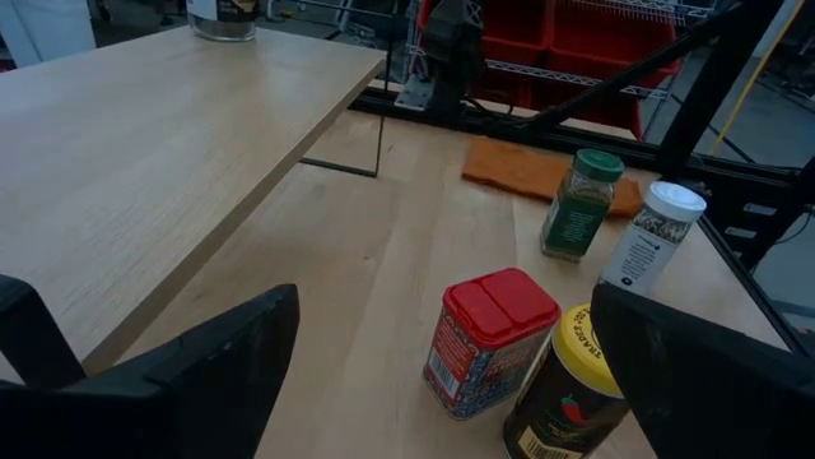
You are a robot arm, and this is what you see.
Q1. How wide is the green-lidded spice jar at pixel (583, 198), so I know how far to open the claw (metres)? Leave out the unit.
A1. 0.049

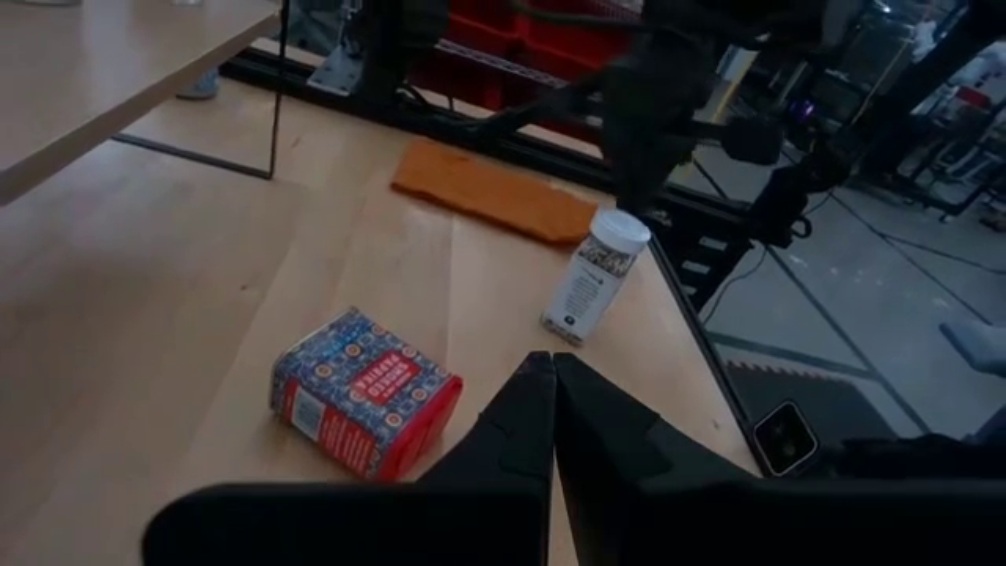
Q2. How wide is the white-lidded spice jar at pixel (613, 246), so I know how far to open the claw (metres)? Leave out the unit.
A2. 0.040

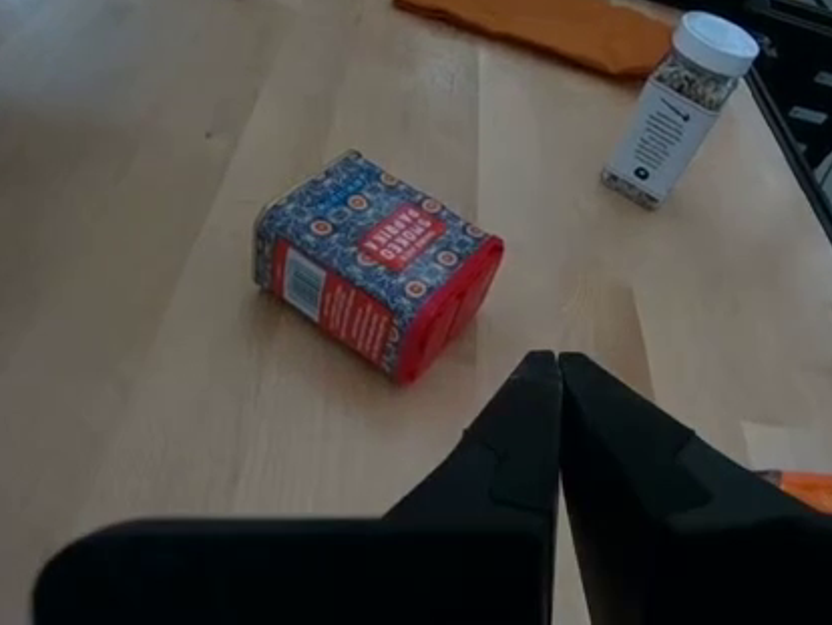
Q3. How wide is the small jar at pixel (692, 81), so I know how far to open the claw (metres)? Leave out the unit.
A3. 0.042

